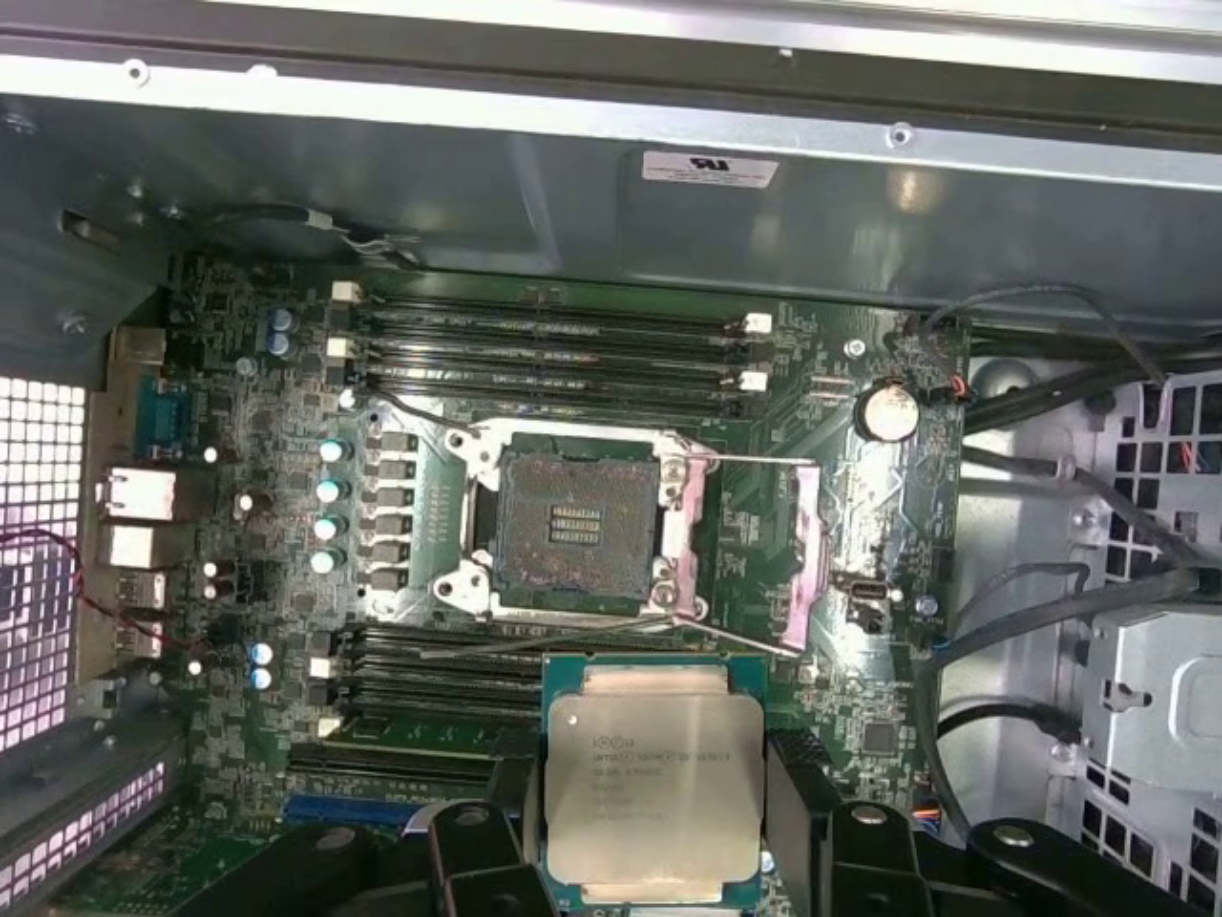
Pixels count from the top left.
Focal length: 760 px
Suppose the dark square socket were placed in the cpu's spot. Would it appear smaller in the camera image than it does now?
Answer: No.
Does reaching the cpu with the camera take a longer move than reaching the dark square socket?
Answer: No.
